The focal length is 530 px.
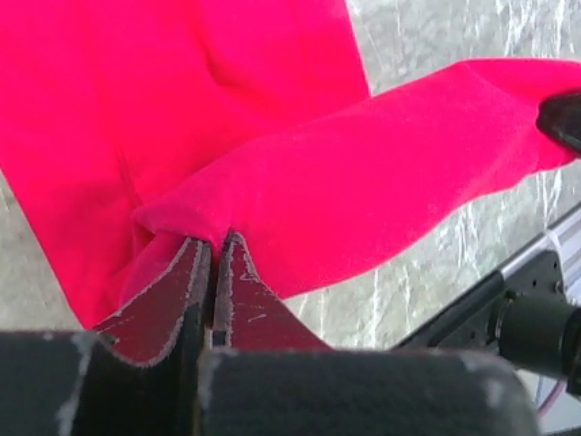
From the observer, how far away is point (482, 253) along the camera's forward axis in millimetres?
479

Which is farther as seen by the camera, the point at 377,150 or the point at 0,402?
the point at 377,150

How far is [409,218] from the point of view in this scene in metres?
0.184

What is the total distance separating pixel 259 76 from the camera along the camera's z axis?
0.309 m

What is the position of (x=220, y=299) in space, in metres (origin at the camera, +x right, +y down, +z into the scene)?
(-0.013, 0.015, 0.098)

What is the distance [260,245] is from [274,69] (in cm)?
18.9

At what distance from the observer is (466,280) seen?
466mm

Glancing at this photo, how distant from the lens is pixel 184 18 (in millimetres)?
277

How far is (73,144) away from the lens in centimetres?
25.1

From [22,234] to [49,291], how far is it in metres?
0.031

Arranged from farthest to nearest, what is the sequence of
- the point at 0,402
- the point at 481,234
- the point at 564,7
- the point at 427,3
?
the point at 564,7 → the point at 481,234 → the point at 427,3 → the point at 0,402

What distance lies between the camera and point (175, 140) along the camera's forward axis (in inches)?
10.95

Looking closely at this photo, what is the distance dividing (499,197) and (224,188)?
1.301ft

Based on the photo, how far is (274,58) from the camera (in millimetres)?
318

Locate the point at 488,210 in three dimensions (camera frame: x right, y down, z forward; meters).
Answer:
(0.172, -0.007, 0.481)

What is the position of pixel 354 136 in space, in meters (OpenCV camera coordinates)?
(0.022, -0.028, 0.184)

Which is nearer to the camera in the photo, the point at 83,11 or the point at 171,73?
the point at 83,11

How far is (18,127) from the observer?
0.234 metres

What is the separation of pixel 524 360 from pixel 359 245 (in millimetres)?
343

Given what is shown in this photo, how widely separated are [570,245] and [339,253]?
48.4 centimetres

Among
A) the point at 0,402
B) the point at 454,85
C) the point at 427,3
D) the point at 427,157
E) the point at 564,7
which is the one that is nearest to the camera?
the point at 0,402

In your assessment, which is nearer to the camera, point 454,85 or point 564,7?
point 454,85

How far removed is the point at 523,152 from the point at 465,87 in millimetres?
39
